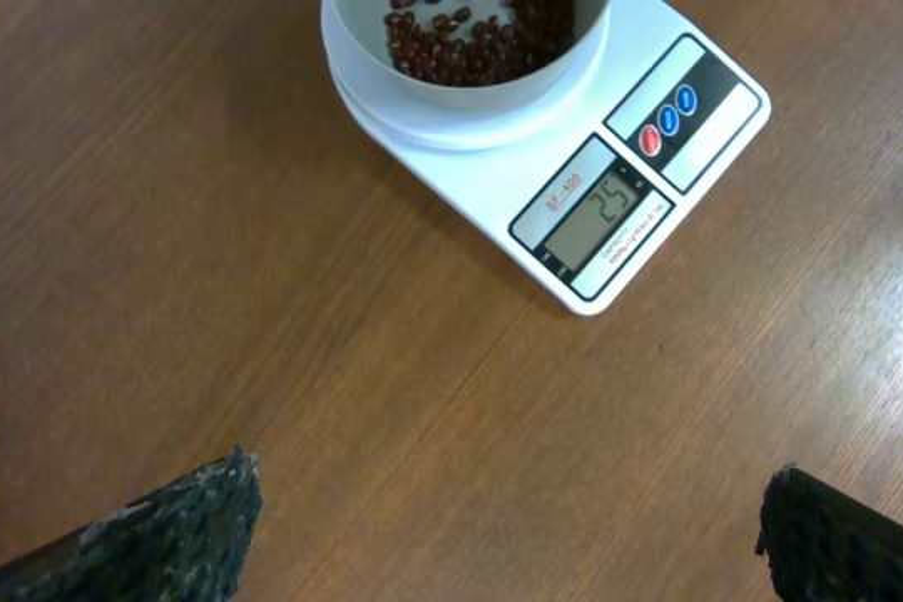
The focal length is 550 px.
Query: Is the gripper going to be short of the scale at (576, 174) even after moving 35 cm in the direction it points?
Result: nope
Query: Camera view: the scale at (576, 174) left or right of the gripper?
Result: right
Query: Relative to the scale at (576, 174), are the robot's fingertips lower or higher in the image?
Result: lower
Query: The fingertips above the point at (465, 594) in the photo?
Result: yep
